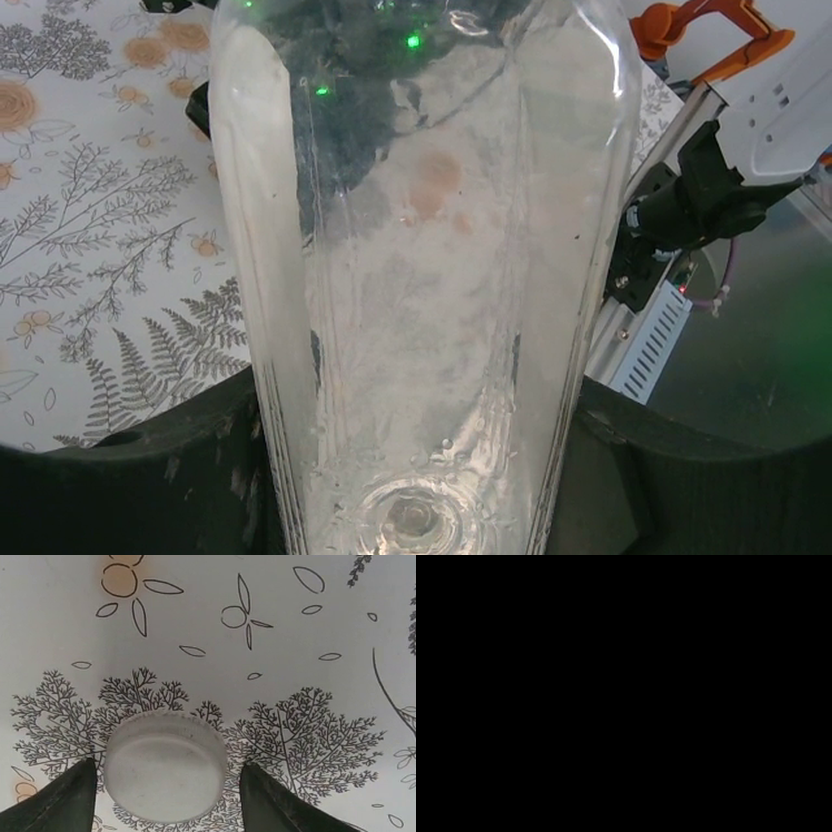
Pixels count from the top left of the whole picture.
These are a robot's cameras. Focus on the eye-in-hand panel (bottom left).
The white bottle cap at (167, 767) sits 1.3 centimeters from the gripper's fingertips.
